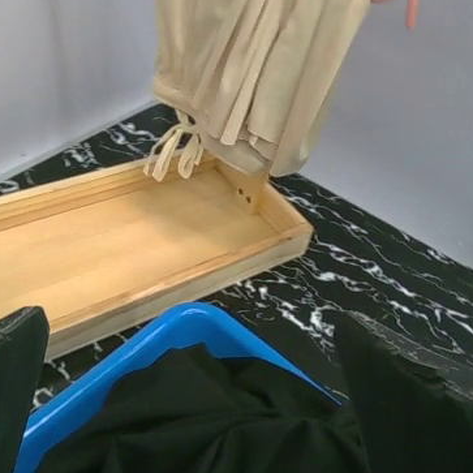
Operator: How far does the hand need to go straight ahead to be even with the blue bin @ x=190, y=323?
Robot: 19.5 cm
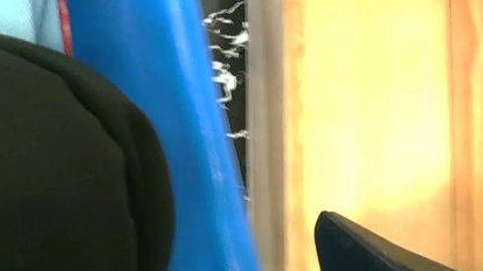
Operator: How far does the hand need to go straight ahead to be even with the blue bin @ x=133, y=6?
Robot: 12.0 cm
